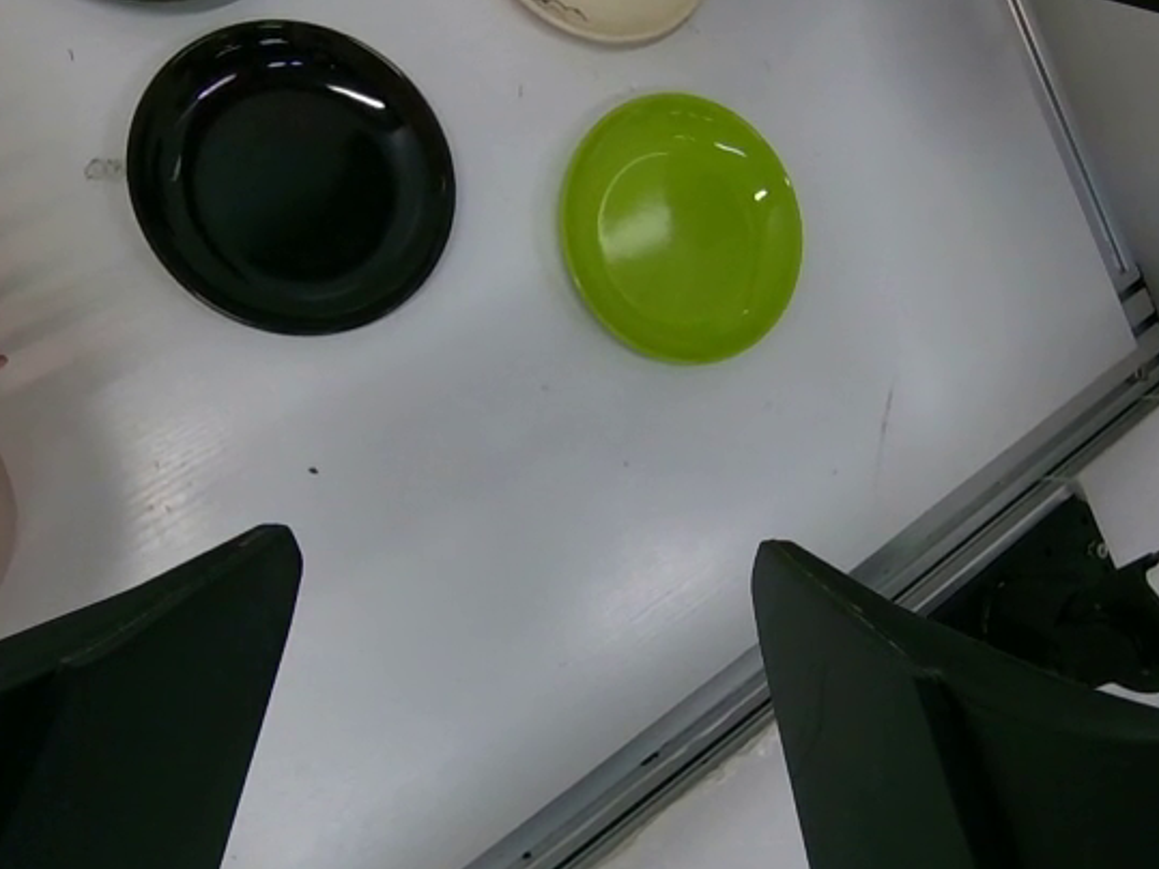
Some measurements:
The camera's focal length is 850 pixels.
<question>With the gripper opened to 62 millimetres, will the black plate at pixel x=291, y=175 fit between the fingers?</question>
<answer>no</answer>
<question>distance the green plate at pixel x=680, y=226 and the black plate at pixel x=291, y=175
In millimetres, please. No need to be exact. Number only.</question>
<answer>212</answer>
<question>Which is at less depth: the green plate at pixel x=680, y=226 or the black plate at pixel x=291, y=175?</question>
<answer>black plate</answer>
